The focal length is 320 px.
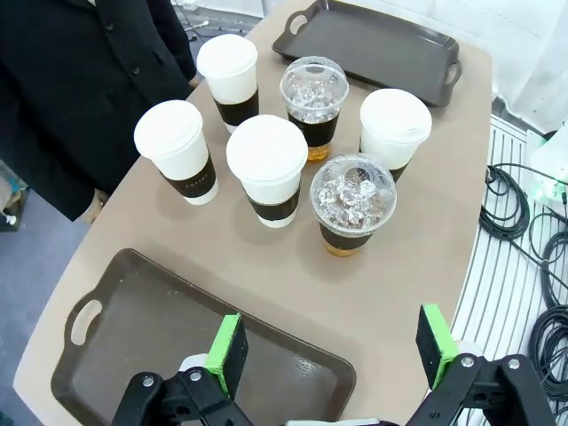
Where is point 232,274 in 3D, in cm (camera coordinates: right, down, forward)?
(-7.3, 8.2, 45.6)

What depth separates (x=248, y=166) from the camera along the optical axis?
1.101 ft

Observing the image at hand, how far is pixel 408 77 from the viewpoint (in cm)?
60.0

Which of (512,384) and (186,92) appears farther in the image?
(186,92)

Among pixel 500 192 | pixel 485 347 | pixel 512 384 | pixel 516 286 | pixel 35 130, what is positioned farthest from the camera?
pixel 500 192

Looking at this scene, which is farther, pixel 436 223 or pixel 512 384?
pixel 436 223

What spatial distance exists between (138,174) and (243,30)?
2.204 metres

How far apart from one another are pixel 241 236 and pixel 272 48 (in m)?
0.412

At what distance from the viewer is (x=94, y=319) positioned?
0.424 metres

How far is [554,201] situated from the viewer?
1.956ft

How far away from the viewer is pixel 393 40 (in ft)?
2.161

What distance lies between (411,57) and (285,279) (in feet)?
1.855

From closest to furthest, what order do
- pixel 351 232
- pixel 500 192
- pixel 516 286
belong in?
pixel 351 232 < pixel 516 286 < pixel 500 192

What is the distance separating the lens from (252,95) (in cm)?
47.9

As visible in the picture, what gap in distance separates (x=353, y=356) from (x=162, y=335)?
0.270 metres

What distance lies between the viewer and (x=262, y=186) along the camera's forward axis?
34.7 cm

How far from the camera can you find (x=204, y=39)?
2.216m

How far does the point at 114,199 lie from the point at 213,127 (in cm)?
22.3

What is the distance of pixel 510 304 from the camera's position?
53.9 cm

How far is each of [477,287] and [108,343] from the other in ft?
2.242

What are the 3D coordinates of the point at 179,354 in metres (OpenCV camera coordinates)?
(-0.146, 0.192, 0.409)

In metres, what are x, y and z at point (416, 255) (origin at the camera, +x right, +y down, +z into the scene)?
(0.199, 0.056, 0.451)

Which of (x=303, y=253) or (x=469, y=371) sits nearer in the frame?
(x=469, y=371)
